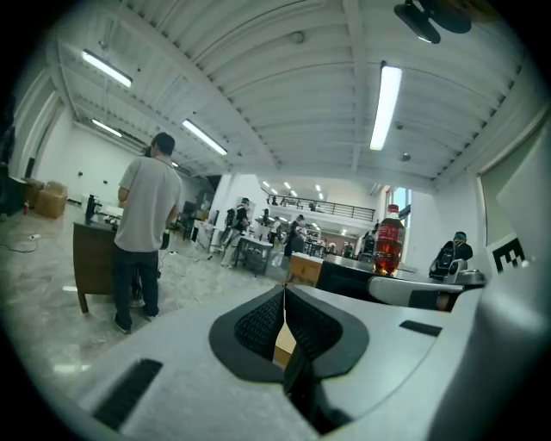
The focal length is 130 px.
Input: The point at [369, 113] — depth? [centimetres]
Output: Approximately 121.9 centimetres.
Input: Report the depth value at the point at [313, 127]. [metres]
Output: Approximately 1.841 metres.
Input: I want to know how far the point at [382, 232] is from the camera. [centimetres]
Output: Approximately 24.4 centimetres.
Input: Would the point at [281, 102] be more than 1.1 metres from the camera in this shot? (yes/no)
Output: Yes.
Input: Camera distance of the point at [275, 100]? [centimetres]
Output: Approximately 146.3 centimetres.
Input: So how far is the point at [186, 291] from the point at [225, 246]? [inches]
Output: Approximately 54.7 inches.
